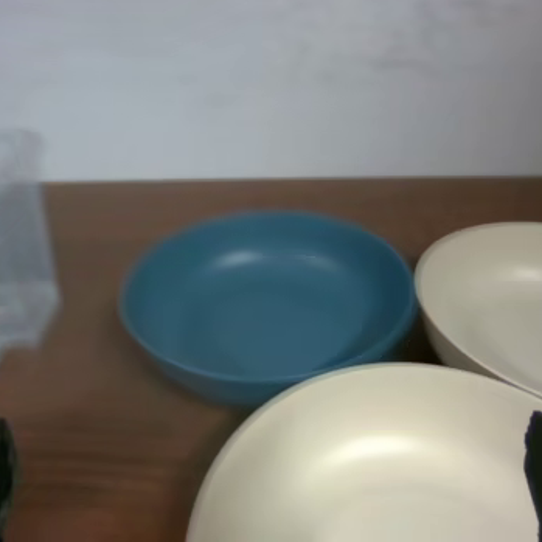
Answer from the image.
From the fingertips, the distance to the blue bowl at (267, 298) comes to 0.312 m.
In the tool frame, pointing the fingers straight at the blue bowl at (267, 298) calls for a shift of 0.006 m right and 0.126 m down.
